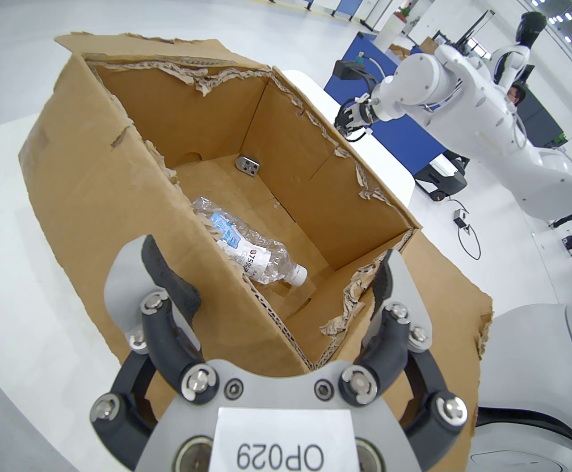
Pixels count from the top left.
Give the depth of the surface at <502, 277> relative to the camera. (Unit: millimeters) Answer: 2290 mm
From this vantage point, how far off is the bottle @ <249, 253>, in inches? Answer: 10.3 in
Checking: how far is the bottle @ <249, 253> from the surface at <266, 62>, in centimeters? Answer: 266.3 cm
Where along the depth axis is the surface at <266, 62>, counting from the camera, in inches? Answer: 84.7 in
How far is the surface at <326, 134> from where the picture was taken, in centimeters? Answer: 29.1 cm
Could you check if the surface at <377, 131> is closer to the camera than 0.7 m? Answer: no
